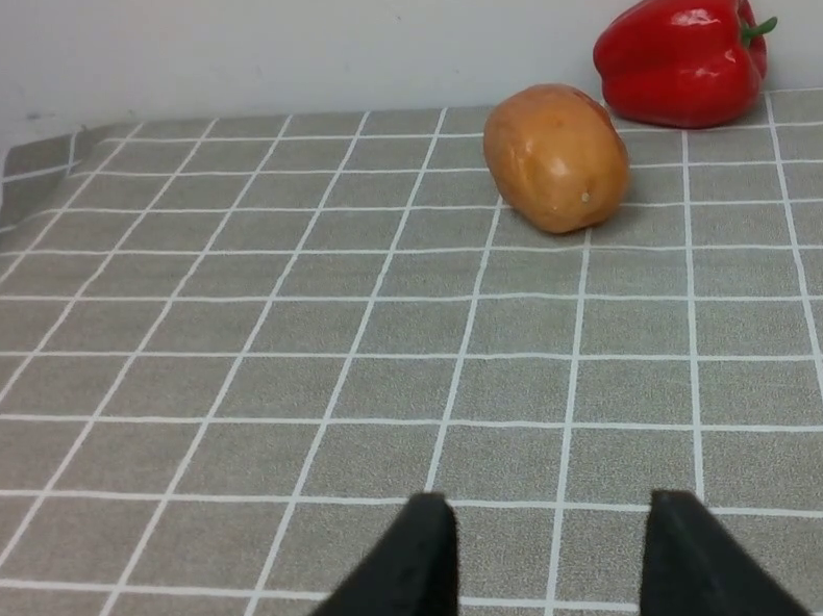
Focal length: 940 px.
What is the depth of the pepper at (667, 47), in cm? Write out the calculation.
Real size ≈ 8.9 cm
Endpoints: (600, 36), (766, 63)
Size in pixels = √((766 − 600)² + (63 − 36)²) = 168 px
Depth = focal length × real size / size in pixels = 940 × 8.9 / 168 = 49.8 cm
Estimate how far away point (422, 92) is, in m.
0.565
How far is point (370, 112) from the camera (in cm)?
56.0
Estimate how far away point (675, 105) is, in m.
0.497
